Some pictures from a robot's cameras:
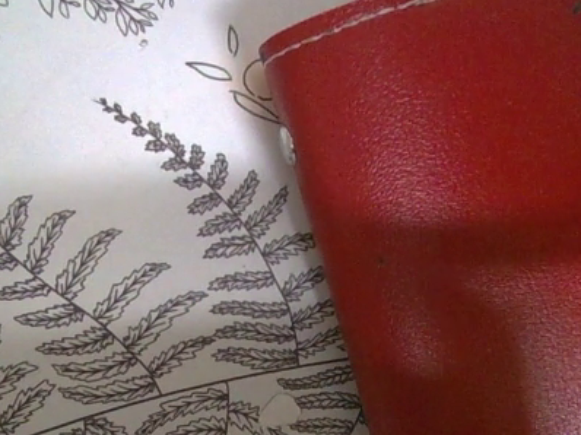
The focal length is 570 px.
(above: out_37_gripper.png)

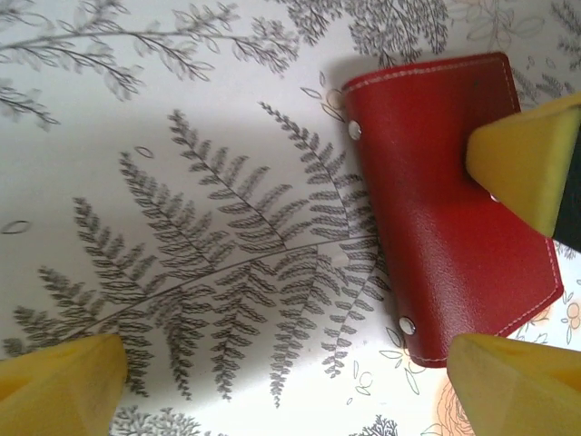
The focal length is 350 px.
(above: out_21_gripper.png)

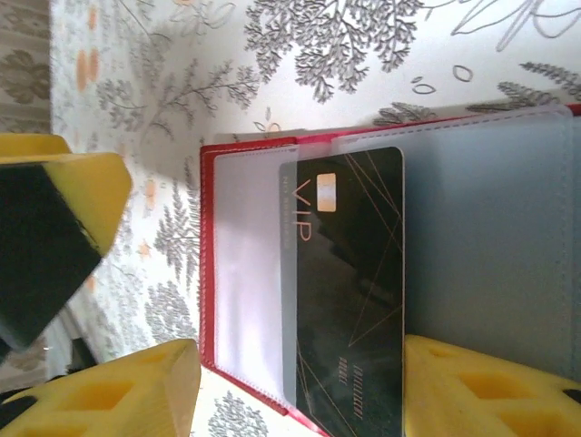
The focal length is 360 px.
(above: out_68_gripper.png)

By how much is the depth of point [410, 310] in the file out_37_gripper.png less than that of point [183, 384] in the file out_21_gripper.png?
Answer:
2.1 cm
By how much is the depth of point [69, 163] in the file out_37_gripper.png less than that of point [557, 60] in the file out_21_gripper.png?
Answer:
7.9 cm
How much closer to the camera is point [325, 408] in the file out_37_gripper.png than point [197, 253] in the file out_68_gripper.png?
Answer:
8.9 cm
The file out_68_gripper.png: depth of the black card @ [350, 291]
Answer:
9.9 cm
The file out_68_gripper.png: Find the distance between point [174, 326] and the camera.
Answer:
21.8 cm
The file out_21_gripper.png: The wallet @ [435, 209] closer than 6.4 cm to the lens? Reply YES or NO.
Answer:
NO
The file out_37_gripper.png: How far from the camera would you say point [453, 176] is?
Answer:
9.1 cm
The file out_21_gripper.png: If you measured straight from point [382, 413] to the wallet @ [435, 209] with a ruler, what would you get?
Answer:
8.1 cm
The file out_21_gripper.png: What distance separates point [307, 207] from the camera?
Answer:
12.4 cm
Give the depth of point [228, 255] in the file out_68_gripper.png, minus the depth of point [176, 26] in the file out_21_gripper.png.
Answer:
5.2 cm
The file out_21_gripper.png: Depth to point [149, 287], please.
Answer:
10.7 cm
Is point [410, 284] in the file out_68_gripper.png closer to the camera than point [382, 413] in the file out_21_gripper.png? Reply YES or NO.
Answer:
YES
